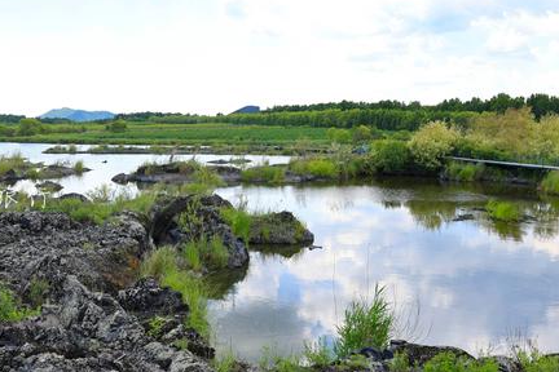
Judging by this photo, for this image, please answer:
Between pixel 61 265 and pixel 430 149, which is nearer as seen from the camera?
pixel 61 265

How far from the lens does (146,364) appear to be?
240 inches

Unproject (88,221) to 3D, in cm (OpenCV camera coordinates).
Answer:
(-510, 95, 1522)

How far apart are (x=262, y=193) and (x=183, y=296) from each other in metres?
22.6

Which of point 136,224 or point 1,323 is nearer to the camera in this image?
point 1,323

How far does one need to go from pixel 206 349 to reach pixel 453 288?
7568 mm

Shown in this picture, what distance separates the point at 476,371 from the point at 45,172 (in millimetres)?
37365

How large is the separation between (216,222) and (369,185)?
21774 millimetres

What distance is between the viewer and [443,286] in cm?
1336

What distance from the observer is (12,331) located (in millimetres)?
6192

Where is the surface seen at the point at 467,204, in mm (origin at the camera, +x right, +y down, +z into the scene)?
(8855, 893, 27153)

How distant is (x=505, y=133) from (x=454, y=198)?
55.6 ft

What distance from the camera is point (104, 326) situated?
23.4 ft

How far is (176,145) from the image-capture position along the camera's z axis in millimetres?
74588

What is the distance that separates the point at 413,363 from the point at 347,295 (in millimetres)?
5403

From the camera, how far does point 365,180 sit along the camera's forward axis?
130 feet

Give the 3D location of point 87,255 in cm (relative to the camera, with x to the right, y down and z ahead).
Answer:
(-362, 131, 1071)

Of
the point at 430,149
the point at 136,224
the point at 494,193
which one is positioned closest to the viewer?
the point at 136,224

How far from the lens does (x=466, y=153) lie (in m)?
42.5

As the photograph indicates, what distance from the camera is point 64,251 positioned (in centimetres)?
1072

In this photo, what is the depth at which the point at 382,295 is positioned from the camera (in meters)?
12.6

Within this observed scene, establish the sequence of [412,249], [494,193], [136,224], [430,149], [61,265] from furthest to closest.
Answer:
1. [430,149]
2. [494,193]
3. [412,249]
4. [136,224]
5. [61,265]

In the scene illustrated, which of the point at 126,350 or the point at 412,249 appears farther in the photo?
the point at 412,249
